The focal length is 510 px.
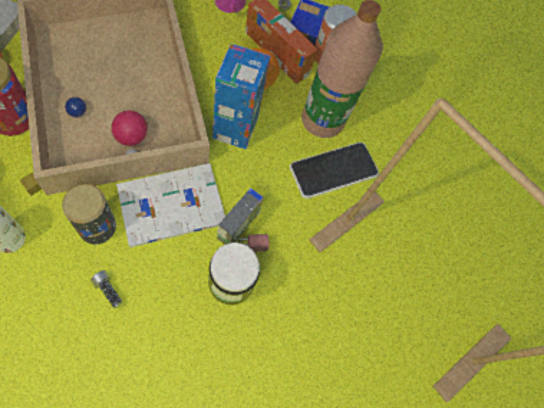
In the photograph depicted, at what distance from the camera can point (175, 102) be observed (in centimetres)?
98.5

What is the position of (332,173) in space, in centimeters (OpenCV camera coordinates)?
(11.1, -5.9, 96.7)

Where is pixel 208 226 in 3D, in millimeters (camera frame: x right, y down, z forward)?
(-114, 39, 894)

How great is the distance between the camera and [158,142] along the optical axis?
949 millimetres

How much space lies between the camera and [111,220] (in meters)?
0.831

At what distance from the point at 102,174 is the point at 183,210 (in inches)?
6.11

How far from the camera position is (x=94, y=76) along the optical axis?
98.3 centimetres

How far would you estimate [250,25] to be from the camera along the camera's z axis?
3.408 feet

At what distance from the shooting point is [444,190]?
0.994 m

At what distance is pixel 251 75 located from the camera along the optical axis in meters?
0.796

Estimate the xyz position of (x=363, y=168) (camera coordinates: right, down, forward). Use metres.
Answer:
(0.172, -0.068, 0.979)

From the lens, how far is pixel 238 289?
76.0 cm

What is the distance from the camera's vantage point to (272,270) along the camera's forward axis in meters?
0.891
